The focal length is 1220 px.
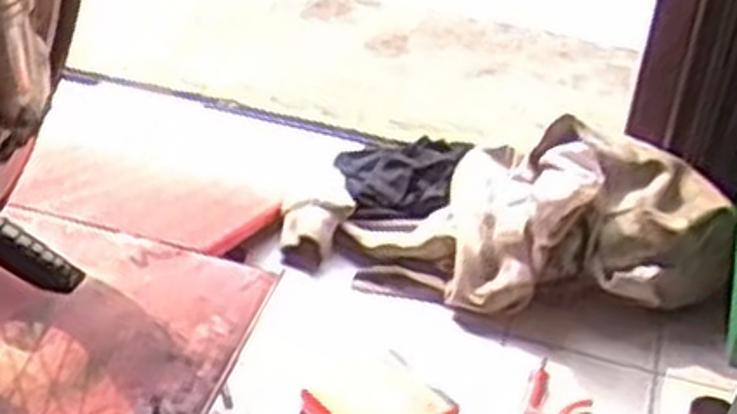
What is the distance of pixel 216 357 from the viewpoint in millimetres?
1259

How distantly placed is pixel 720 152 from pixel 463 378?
20.58 inches

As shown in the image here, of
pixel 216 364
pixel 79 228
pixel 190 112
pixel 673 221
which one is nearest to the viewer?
pixel 216 364

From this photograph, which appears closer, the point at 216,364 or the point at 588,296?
the point at 216,364

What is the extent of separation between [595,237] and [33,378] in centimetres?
73.8

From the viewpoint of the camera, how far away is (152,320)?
1.31 metres

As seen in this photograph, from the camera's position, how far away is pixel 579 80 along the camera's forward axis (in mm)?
2187

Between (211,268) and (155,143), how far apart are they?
1.941 feet

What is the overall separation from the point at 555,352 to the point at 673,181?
27.2cm

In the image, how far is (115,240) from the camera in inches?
55.03

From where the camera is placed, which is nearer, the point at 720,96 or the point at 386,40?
the point at 720,96

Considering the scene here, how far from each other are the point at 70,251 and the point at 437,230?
538 millimetres

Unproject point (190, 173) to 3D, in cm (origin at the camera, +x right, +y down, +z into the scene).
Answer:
(-28.0, -5.3, 191.1)

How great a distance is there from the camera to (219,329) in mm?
1298

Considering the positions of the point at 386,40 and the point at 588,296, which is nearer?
the point at 588,296

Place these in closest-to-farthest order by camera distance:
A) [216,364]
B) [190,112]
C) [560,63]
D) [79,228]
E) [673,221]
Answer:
[216,364] < [79,228] < [673,221] < [190,112] < [560,63]

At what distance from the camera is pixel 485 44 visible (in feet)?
7.59

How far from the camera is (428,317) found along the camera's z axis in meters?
1.59

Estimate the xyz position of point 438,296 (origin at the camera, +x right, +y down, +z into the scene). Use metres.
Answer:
(0.092, 0.118, 1.617)

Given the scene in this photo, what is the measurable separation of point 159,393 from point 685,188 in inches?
30.36

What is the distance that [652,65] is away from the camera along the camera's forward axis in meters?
1.58

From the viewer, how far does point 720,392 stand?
149.4cm

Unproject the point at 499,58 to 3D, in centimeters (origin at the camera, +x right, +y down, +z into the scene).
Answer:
(24.1, -27.4, 227.9)
